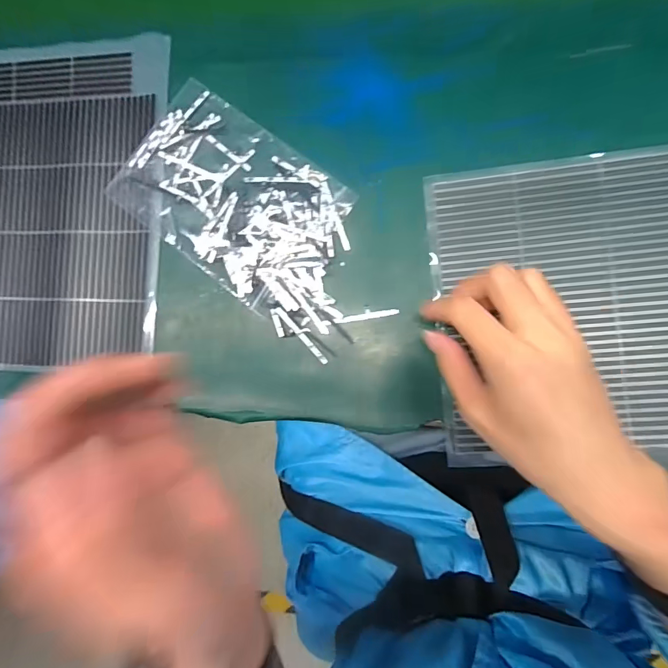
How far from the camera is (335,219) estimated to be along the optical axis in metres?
0.348

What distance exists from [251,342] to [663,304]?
31.7 centimetres

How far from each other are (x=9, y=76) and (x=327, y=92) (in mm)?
313

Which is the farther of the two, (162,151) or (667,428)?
(162,151)

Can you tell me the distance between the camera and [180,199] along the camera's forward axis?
0.371m

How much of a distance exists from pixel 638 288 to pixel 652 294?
0.034 feet

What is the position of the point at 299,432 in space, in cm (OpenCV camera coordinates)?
(-4.4, 12.6, 54.2)

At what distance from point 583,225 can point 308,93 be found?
0.810ft

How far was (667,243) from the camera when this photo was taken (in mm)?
312

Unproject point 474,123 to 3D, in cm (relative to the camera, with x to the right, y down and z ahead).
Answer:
(11.6, -17.4, 34.9)

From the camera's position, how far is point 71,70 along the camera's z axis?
0.396 m

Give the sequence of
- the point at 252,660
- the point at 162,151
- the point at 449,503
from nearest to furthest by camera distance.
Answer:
the point at 252,660, the point at 162,151, the point at 449,503

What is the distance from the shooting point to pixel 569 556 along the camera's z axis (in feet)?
1.317

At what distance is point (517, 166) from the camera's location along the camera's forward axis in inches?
13.09

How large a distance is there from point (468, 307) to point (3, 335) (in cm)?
43.0

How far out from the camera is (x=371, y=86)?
356mm

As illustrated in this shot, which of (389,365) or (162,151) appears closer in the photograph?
(389,365)

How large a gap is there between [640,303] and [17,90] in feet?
1.900

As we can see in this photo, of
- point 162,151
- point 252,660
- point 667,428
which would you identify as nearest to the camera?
point 252,660

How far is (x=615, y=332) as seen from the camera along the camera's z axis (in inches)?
12.49

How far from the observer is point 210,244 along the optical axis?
362 millimetres

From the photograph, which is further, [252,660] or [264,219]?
[264,219]

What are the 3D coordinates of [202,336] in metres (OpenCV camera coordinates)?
(-0.115, 0.003, 0.368)
